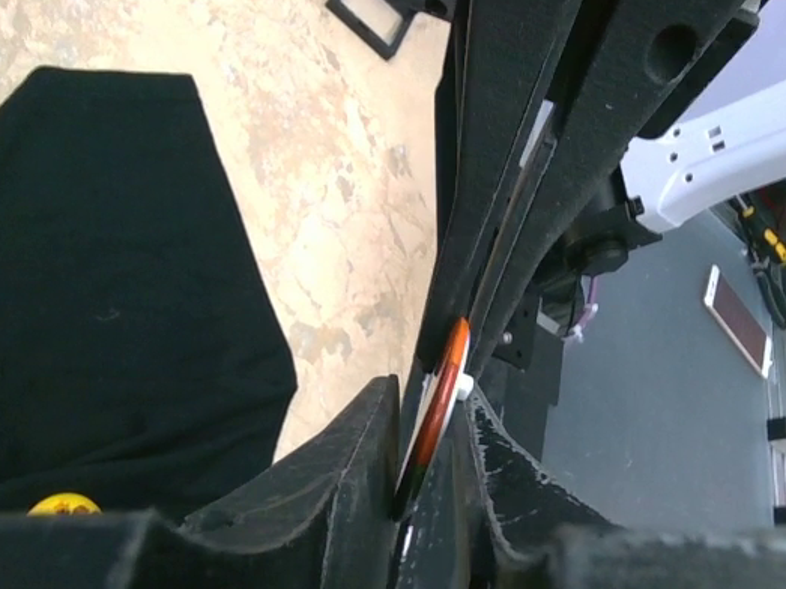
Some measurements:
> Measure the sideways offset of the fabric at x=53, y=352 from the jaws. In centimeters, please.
19.4 centimeters left
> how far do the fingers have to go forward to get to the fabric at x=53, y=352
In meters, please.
about 0.107 meters
